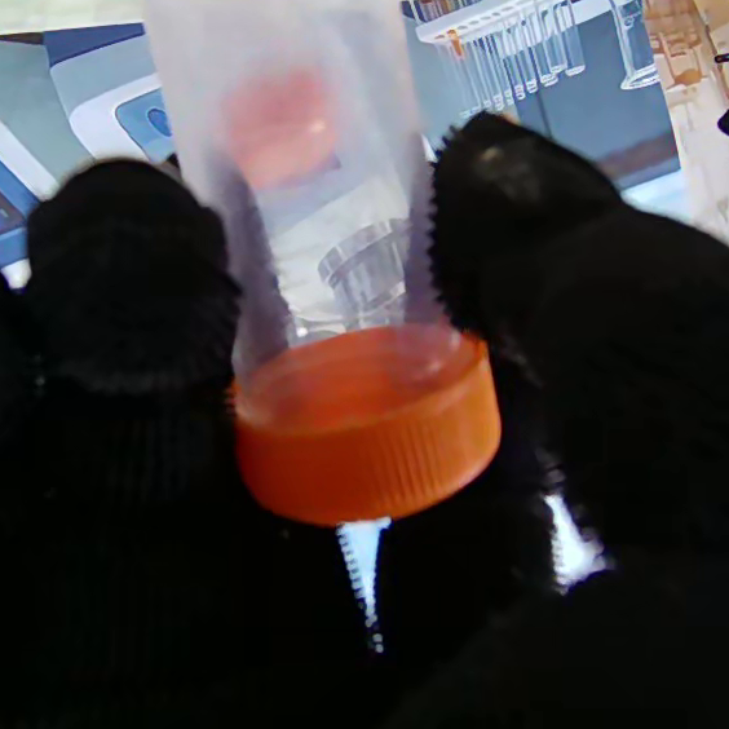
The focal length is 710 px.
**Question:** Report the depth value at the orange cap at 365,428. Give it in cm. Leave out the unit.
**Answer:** 9.2

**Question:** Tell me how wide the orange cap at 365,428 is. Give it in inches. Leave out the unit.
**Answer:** 1.0

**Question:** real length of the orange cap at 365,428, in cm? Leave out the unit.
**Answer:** 3.6

